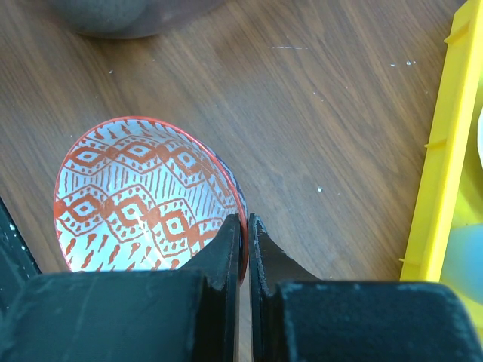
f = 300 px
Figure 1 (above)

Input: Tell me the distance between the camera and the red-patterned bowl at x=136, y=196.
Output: 19.4 cm or so.
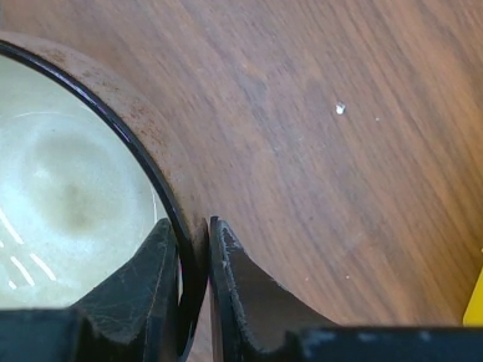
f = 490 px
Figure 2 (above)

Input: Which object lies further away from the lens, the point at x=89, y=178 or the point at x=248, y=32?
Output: The point at x=248, y=32 sits farther back.
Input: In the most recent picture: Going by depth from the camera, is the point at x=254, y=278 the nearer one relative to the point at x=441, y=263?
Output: yes
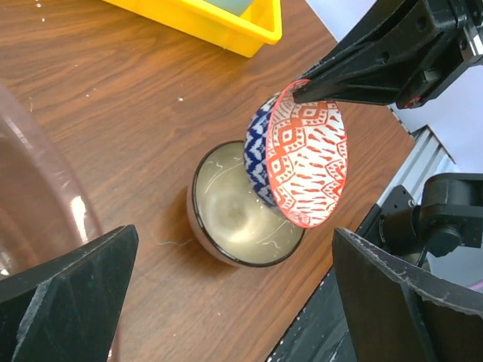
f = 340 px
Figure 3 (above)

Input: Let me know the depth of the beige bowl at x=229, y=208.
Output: About 39.1 cm.
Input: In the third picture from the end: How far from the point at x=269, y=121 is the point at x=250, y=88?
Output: Just about 4.1 cm.
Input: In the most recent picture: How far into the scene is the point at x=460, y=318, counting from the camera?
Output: Approximately 6.0 cm.
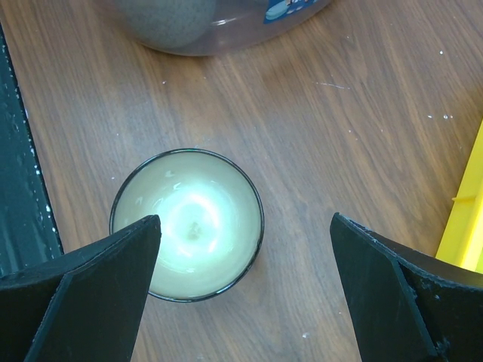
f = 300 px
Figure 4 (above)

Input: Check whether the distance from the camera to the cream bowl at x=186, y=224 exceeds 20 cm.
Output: yes
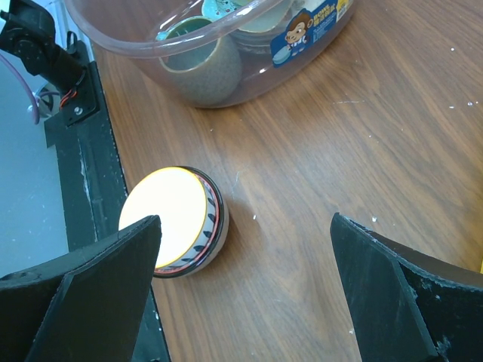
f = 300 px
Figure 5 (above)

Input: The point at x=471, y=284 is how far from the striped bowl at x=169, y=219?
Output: About 27.9 cm, straight-line.
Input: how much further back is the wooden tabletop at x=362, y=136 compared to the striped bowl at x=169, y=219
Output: Around 6.1 cm, I think.
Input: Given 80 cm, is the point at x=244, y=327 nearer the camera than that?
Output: yes
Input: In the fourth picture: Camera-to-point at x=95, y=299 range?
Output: Around 8.6 cm.
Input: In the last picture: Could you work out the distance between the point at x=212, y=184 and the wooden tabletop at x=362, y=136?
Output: Straight line: 19.7 cm.
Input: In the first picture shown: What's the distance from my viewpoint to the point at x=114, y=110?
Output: 30.9 cm, roughly.
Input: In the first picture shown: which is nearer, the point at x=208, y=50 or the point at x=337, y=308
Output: It looks like the point at x=337, y=308 is nearer.
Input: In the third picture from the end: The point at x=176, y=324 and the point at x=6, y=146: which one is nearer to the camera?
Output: It looks like the point at x=6, y=146 is nearer.
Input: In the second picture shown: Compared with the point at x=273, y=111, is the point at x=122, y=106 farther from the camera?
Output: no
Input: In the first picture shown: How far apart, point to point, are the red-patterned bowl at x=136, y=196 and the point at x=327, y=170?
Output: About 20.3 cm apart.
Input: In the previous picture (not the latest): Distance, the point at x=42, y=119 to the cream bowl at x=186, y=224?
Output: Somewhere around 20.3 cm.
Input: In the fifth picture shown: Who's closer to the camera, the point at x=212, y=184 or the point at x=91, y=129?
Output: The point at x=212, y=184 is in front.
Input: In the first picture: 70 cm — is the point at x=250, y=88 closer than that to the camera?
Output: yes
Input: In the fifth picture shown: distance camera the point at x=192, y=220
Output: The point at x=192, y=220 sits about 30.0 cm away.
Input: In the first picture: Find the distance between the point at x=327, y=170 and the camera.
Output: About 31.8 cm from the camera.
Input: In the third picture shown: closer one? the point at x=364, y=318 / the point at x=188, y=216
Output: The point at x=364, y=318, by the look of it.
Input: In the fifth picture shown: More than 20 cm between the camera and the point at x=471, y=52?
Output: yes
